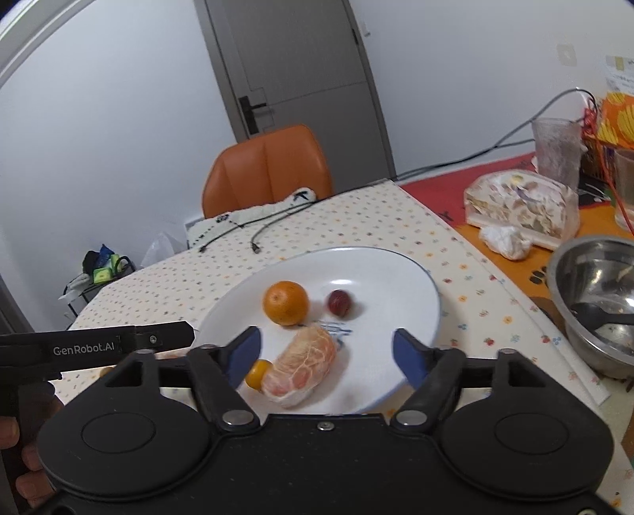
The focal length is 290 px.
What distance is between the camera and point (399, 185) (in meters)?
0.556

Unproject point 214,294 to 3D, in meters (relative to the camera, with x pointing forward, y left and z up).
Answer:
(0.380, 0.151, -0.044)

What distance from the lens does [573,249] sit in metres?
0.183

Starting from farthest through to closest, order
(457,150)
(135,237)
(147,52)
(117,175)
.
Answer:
(135,237)
(117,175)
(147,52)
(457,150)

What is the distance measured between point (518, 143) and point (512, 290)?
72.7 centimetres

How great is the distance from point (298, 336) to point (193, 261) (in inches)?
14.89

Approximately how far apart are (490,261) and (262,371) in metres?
0.238

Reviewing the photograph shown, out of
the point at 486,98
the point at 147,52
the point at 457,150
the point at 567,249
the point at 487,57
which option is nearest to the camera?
the point at 567,249

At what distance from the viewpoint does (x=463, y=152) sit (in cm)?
102.1

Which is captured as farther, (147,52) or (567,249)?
(147,52)

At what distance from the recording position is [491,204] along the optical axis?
308mm

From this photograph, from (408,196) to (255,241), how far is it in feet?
0.906

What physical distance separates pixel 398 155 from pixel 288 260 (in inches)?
61.47

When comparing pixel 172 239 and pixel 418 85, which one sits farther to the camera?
pixel 172 239

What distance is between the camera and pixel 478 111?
81.6 cm

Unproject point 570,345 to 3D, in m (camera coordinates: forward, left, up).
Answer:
(0.155, -0.179, -0.061)

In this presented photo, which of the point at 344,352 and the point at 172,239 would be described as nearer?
the point at 344,352

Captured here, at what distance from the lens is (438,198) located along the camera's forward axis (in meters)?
0.461

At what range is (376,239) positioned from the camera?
39.0 centimetres

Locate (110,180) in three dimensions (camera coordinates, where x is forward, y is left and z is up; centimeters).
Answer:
(148.9, 139.1, 52.8)

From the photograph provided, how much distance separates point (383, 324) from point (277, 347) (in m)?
0.096

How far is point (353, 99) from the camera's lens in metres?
1.581

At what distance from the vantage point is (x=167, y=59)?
1257 millimetres
